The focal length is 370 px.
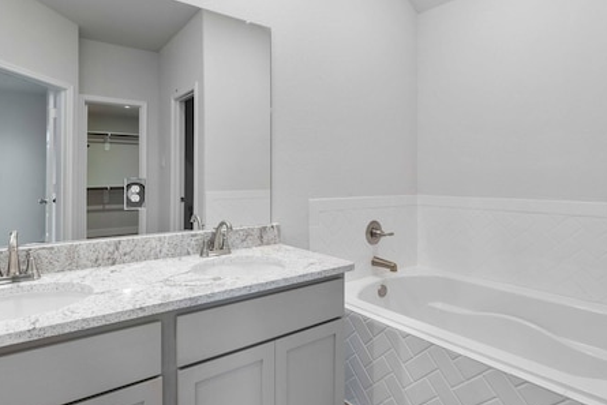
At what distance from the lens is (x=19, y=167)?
1.28 metres

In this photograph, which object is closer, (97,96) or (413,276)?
(97,96)

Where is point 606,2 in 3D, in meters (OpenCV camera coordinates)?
(1.52, -1.02, 1.94)

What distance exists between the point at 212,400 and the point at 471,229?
1.98m

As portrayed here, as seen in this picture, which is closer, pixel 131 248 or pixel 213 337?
pixel 213 337

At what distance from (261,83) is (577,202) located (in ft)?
5.91

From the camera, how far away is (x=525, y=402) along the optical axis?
140 cm

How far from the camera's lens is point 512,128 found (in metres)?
2.33

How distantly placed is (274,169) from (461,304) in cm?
151

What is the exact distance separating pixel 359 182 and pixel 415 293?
2.77ft

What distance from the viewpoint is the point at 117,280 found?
4.10 ft

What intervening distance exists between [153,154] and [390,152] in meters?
1.64

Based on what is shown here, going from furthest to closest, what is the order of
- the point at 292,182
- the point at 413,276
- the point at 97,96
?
1. the point at 413,276
2. the point at 292,182
3. the point at 97,96

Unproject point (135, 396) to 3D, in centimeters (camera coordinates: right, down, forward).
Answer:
(-47, 54, 103)

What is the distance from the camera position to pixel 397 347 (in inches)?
70.0

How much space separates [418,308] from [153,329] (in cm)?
192

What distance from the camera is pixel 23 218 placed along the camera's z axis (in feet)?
4.20

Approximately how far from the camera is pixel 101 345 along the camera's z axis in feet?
3.16

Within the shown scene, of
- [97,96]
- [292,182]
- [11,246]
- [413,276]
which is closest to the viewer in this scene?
[11,246]

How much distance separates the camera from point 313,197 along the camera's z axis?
2192 mm

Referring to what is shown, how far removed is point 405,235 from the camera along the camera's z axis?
276 cm

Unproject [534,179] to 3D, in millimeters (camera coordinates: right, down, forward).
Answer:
(1327, -145, 2255)
